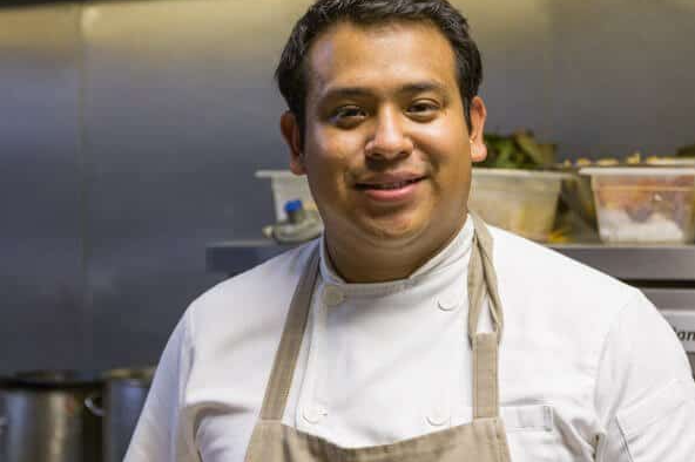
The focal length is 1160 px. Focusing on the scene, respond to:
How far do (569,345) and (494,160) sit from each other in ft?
3.15

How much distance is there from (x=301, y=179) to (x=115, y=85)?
44.6 inches

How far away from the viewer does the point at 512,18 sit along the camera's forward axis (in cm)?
301

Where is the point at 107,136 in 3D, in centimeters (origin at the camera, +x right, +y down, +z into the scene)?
(-71, -28, 343)

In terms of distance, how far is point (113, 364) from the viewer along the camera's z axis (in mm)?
3447

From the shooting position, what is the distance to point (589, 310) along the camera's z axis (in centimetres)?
157

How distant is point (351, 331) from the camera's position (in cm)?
167

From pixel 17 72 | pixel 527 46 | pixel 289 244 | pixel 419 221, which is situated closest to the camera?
pixel 419 221

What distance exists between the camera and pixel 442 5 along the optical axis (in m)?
1.58

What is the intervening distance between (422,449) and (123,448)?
4.51ft

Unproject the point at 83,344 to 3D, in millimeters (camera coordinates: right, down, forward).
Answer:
(-791, 340, 3480)

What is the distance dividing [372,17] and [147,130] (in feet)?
6.34

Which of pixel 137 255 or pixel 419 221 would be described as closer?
pixel 419 221

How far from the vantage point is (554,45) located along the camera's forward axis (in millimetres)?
2971

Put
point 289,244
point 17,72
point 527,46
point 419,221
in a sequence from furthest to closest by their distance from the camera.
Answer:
point 17,72 > point 527,46 > point 289,244 > point 419,221

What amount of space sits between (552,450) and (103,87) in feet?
7.52

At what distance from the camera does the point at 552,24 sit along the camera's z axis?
2.97 meters

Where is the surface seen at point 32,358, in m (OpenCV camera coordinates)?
(-0.96, 0.39, 3.54)

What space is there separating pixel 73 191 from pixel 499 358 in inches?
86.2

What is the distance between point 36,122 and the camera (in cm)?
352

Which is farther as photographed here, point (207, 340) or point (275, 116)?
point (275, 116)

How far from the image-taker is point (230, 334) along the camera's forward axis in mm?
1746
